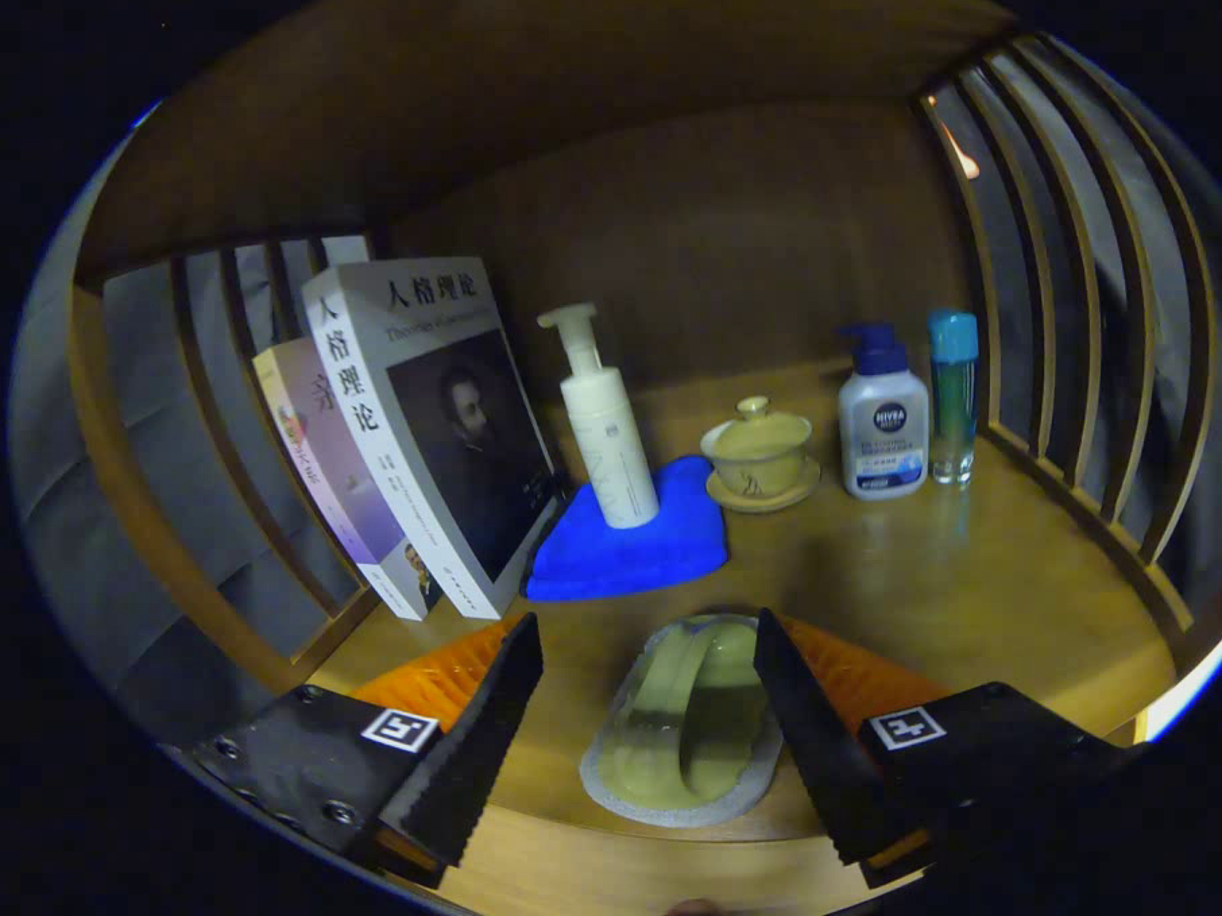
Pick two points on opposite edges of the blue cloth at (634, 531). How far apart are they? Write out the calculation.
True size ≈ 13.1 cm
Endpoints: (536, 556), (720, 510)
Size in pixels = √((720 - 536)² + (556 - 510)²) = 190 px
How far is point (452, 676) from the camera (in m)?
0.09
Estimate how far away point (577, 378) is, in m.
0.29
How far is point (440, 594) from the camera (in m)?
0.29
